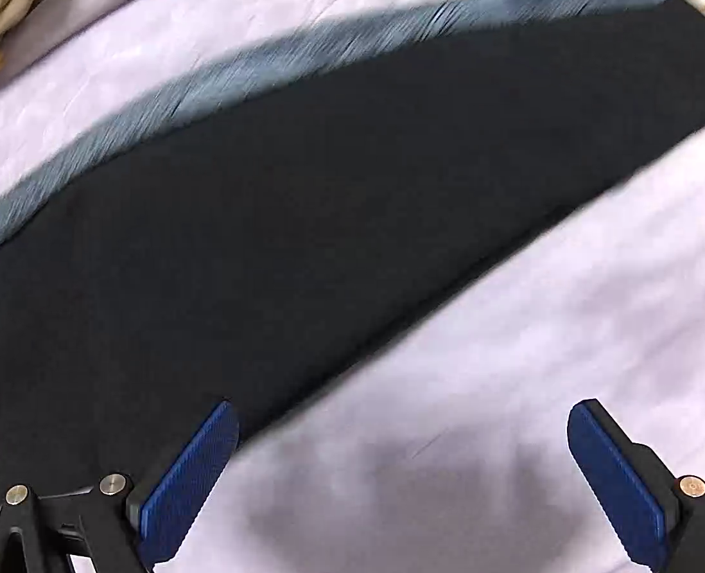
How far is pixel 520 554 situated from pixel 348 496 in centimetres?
9.6

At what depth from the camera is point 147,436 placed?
175mm

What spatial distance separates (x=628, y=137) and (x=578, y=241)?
0.284ft

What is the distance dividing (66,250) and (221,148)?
0.116 m

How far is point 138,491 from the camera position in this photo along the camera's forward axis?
0.070 meters

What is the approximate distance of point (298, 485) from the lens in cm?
17.4

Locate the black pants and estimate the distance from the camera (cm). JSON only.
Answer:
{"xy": [332, 206], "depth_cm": 19.0}

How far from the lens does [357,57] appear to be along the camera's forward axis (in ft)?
0.694

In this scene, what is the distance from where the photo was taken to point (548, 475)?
0.163 meters

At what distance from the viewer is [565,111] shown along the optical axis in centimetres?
19.4

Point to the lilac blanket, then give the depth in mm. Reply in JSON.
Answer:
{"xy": [621, 310], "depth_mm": 174}

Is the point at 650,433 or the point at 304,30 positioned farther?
the point at 304,30

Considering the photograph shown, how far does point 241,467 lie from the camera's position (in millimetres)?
177

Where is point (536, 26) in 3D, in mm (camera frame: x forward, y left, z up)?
(212, -123, 183)

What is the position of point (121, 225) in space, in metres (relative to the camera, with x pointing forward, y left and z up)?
(0.196, 0.132, 0.034)

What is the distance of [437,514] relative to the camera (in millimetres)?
166

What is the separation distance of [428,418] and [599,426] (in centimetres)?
9.8
